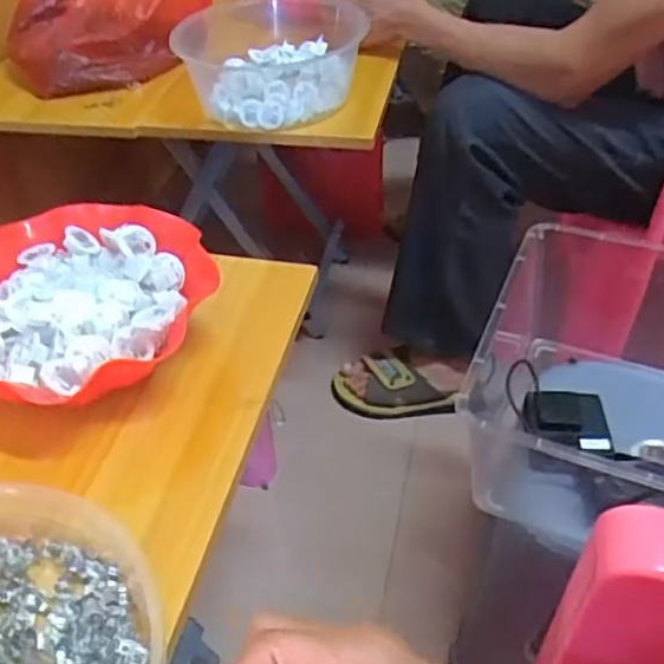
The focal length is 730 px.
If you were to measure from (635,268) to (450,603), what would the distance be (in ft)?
1.654

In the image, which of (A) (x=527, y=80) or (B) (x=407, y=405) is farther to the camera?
(B) (x=407, y=405)

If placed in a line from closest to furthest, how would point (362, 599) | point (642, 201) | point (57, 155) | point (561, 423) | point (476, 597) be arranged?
point (561, 423) < point (476, 597) < point (642, 201) < point (362, 599) < point (57, 155)

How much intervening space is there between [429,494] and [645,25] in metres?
0.683

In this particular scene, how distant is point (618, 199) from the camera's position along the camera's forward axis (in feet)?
3.083

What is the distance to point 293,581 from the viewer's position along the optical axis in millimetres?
1028

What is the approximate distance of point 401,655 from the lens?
28.5 centimetres

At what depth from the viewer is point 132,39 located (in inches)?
37.84

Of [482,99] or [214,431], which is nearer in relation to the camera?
[214,431]

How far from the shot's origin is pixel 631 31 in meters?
0.777

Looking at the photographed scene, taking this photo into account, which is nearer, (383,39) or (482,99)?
(482,99)

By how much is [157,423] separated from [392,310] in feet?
2.165

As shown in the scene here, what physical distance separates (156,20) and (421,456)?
74.7 cm

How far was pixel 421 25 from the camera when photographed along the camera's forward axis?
94.2 centimetres

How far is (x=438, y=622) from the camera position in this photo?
1.018 meters

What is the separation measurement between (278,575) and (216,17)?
786mm

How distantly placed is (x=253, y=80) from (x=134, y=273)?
42.8 centimetres

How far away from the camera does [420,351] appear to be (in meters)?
1.162

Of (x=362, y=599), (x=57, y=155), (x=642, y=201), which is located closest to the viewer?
(x=642, y=201)

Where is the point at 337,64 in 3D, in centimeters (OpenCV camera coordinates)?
(0.6, -33.0, 89.1)

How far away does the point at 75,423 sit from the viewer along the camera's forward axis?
1.769 ft

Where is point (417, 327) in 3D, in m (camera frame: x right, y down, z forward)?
(0.130, -0.007, 1.140)

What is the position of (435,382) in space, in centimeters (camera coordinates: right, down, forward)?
(16.2, 7.9, 118.2)
